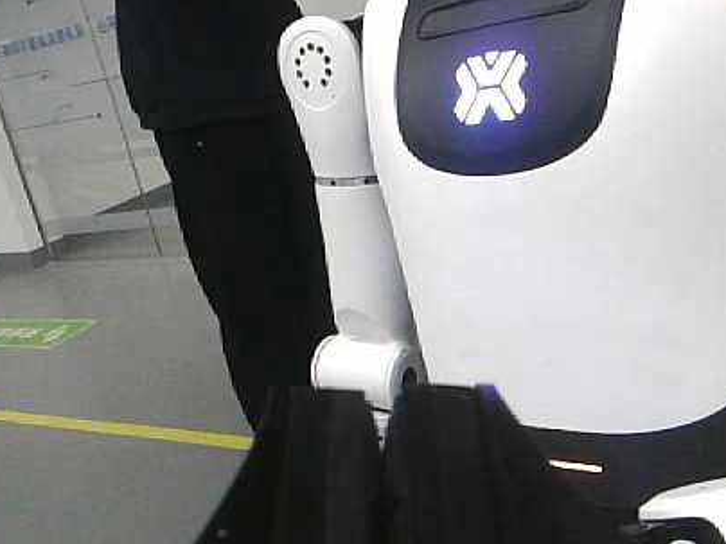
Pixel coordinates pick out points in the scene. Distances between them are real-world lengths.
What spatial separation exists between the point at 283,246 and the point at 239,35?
0.39 meters

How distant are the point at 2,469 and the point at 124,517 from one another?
67.0cm

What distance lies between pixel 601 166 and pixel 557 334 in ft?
0.40

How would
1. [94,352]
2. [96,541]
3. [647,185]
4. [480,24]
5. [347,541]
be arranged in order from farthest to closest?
[94,352] > [96,541] > [480,24] > [647,185] > [347,541]

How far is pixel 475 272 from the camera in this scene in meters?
0.62

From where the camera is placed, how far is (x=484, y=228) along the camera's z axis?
601mm

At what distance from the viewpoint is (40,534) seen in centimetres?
244.0

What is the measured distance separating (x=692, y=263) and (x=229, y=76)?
1.17 m

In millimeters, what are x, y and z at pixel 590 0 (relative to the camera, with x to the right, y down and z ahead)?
(142, -170, 547)

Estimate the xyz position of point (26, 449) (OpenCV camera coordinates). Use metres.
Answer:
(-1.092, 0.573, 2.971)

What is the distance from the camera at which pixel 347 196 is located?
788mm

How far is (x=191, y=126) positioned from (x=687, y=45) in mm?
1200

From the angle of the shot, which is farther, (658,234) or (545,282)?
(545,282)

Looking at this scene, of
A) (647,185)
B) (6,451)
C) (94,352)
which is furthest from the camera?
(94,352)

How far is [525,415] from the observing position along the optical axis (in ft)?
2.08

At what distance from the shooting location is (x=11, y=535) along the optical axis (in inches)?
97.09

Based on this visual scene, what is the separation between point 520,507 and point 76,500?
105.32 inches

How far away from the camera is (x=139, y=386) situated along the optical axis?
10.664 feet

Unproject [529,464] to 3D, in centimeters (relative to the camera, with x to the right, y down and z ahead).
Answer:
(1.8, 2.1, 9.9)

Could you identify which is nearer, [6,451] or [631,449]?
[631,449]

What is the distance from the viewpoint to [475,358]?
0.65 meters

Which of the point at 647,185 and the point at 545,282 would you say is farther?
the point at 545,282

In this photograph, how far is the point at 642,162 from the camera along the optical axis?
0.54m
